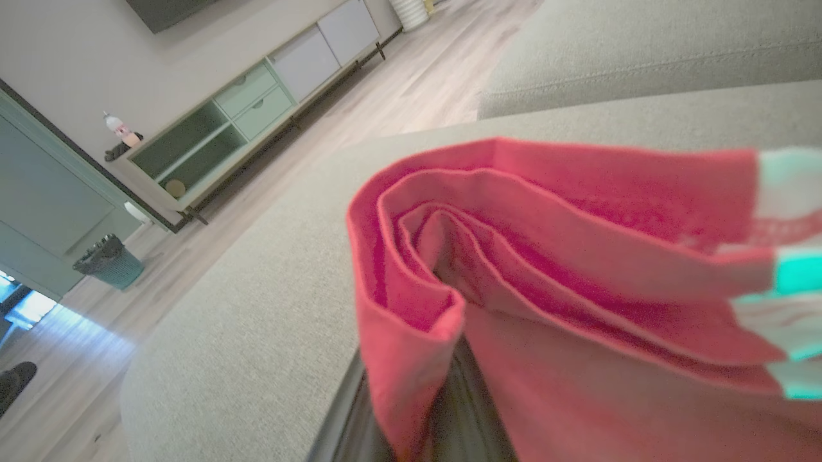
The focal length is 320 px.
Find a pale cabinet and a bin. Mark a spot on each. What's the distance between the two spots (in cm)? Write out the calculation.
Pale cabinet: at (225, 121), depth ≈ 185.2 cm
Bin: at (109, 260), depth ≈ 160.0 cm
Gap in the image plane ≈ 95.0 cm
Depth gap = 185.2 - 160.0 = 25.2 cm
Straight-line distance = sqrt(gap in the image plane^2 + depth gap^2) = sqrt(95.0^2 + 25.2^2) = 98.3 cm
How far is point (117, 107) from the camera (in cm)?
159.1
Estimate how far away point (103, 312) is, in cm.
164.2
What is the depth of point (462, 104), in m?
1.320
